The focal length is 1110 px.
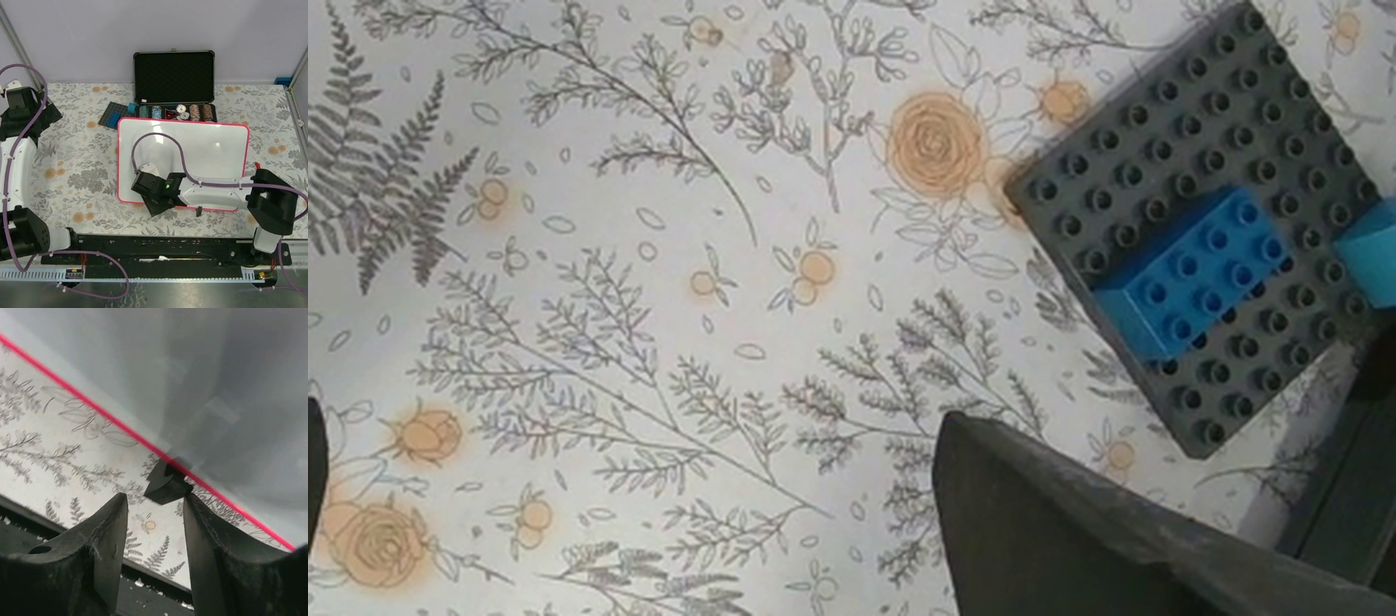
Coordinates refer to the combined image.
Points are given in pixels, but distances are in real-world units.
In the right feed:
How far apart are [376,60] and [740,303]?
5.89 inches

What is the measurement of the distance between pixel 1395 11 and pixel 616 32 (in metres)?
0.33

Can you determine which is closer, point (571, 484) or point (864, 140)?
point (571, 484)

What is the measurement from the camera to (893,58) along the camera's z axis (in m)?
0.41

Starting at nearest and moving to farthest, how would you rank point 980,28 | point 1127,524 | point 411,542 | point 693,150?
point 1127,524, point 411,542, point 693,150, point 980,28

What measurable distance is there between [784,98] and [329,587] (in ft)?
0.75

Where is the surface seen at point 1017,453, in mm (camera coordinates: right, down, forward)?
(17, 16, 128)

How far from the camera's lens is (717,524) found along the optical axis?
383mm

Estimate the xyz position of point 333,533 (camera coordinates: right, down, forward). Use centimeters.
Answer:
(-16.8, 7.3, 33.4)

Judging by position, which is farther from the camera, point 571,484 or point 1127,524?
point 571,484

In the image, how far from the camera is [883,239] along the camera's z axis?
41.0 centimetres

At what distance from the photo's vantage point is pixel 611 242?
373mm

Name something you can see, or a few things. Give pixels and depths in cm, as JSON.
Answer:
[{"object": "floral cloth", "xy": [625, 432], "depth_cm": 37.2}]

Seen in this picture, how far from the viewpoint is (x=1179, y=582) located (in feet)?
0.30

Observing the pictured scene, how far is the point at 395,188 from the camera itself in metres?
0.35

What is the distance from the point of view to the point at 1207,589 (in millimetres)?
92

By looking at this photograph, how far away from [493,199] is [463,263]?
24mm

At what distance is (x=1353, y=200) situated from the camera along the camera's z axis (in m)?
0.48
